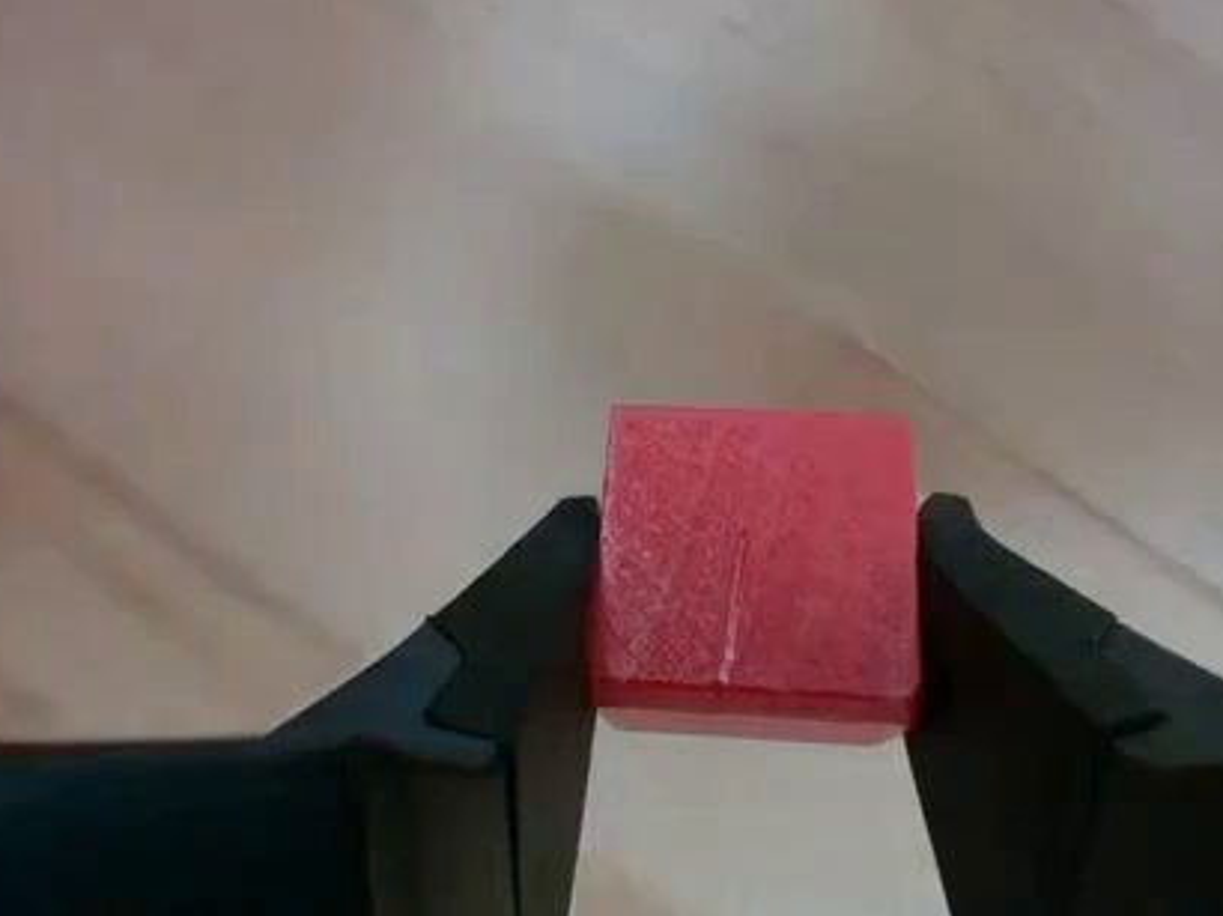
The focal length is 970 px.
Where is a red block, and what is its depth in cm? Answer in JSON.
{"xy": [753, 598], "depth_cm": 8.8}
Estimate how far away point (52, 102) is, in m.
0.135
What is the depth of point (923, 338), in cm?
11.4
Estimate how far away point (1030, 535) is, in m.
0.118
